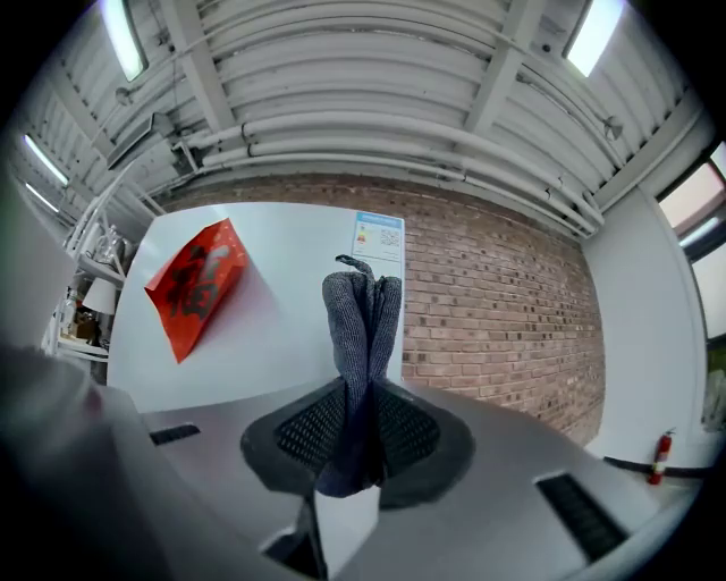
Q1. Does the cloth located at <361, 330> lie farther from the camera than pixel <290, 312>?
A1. no

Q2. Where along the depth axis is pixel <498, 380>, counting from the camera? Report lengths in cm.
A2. 72.8 cm

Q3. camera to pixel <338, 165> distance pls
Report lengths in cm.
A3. 111.1 cm

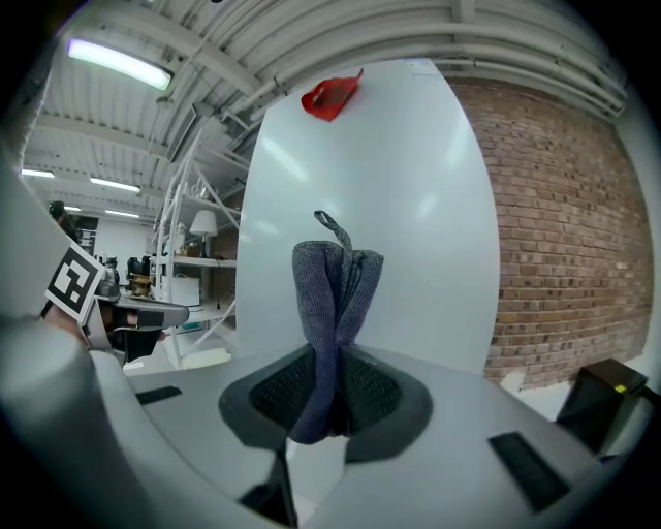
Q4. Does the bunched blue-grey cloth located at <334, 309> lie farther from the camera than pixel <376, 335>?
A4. no

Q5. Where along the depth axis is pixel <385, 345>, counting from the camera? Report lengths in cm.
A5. 20.9 cm

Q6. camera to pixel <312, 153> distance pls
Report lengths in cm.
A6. 27.7 cm

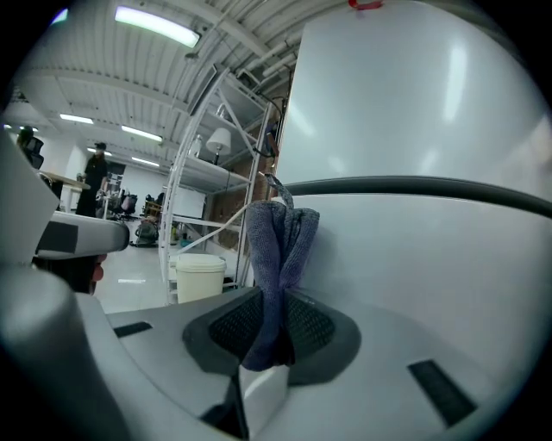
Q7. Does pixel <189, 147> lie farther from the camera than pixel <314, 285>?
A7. yes

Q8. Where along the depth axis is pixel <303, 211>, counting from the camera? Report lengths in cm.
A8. 10.6 cm

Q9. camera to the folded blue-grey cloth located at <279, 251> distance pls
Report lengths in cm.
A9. 10.4 cm

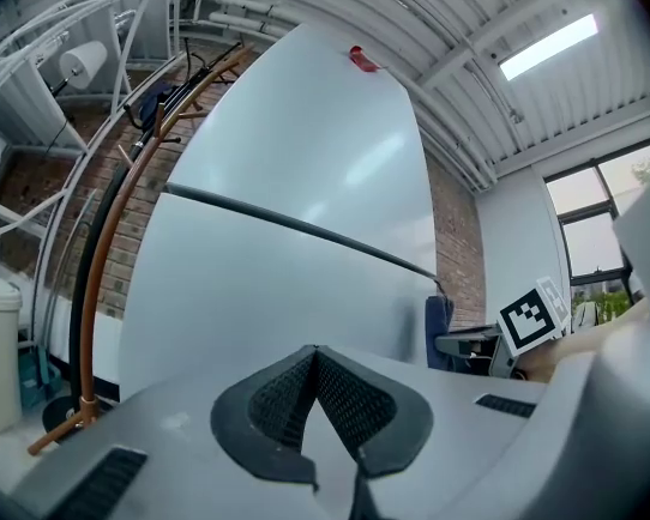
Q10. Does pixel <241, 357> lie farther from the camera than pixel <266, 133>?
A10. no

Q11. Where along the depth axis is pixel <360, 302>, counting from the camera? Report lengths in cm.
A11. 25.7 cm

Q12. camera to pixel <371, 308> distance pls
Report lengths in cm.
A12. 26.5 cm

